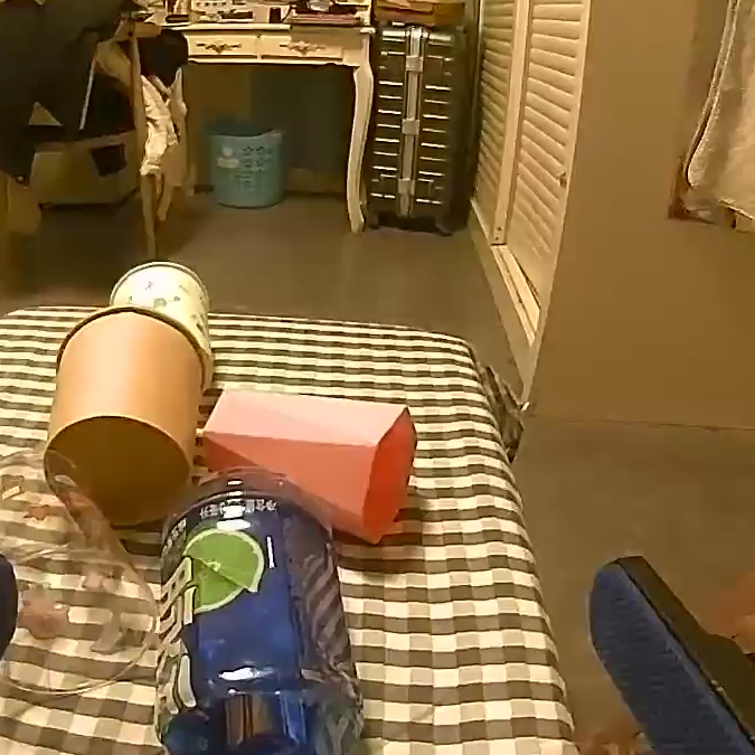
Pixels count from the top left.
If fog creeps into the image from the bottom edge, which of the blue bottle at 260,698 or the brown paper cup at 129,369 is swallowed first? the blue bottle
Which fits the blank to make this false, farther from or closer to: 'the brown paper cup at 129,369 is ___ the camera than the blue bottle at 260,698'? closer to
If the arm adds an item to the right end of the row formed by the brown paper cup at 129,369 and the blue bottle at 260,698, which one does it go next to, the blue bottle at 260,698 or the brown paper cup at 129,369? the blue bottle
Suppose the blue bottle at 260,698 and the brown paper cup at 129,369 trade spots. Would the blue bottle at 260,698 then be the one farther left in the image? yes
